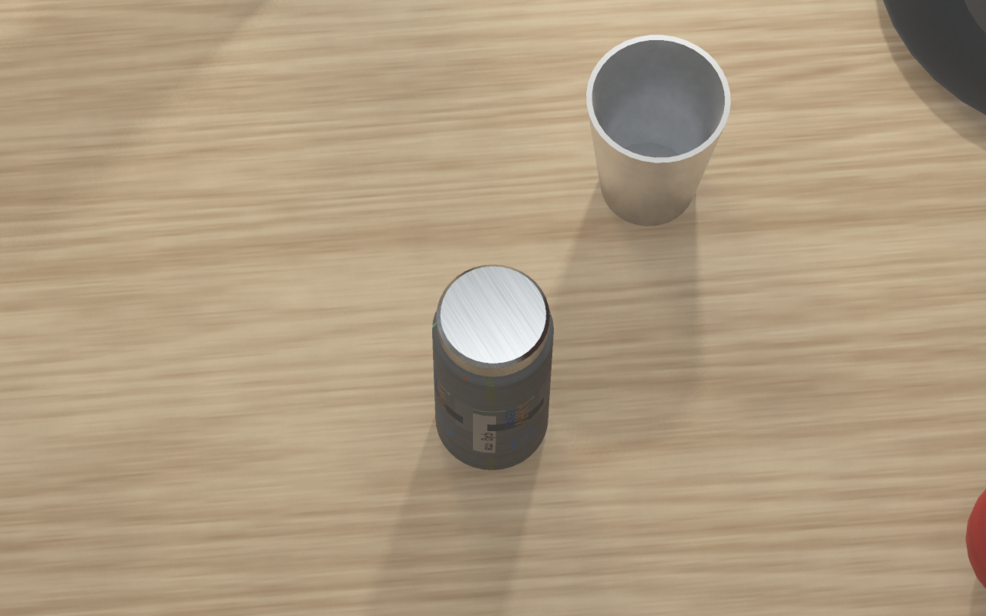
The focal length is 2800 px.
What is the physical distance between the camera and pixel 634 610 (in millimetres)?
1491

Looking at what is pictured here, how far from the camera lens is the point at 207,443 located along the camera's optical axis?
152.8 centimetres

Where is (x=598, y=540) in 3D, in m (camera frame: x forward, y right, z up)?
(1.507, 0.057, -0.125)

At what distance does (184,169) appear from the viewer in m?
1.595

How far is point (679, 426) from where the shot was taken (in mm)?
1533

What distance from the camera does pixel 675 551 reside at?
1.505 m

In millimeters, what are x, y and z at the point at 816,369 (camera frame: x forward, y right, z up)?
(1547, 179, -34)

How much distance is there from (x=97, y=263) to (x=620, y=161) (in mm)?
304

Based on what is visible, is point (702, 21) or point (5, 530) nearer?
point (5, 530)

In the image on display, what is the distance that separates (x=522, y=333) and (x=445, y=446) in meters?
0.145

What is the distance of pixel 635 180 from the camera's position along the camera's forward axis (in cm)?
151.5

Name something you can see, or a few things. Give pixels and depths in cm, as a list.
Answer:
- cup [655, 120]: 157.9 cm

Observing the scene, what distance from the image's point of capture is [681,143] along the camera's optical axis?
158.5 cm

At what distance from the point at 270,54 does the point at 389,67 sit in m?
0.069

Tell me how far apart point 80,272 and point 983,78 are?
526 millimetres

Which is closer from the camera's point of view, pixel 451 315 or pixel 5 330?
pixel 451 315

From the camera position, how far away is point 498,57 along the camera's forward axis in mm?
1625

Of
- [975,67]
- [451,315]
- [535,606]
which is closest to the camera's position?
[451,315]
